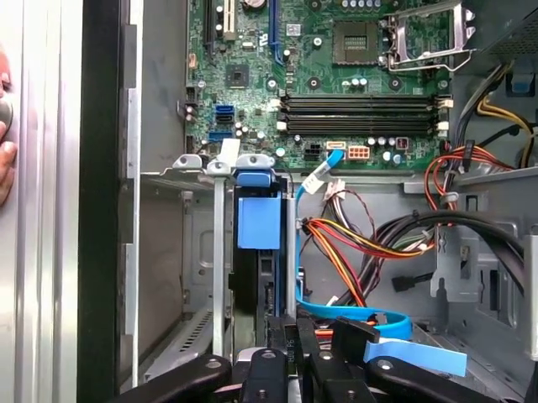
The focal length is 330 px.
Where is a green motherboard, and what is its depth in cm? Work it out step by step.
Pixel: (290, 77)
Opposite edges: (187, 85), (449, 85)
Span in pixels = 449 - 187 = 262 px
Physical span ~ 24.2 cm
Depth = focal length * physical span / span in pixels = 330 * 24.2 / 262 = 30.5 cm
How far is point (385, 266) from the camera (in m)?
0.318
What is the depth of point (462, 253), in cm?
26.1
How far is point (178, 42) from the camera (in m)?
0.297
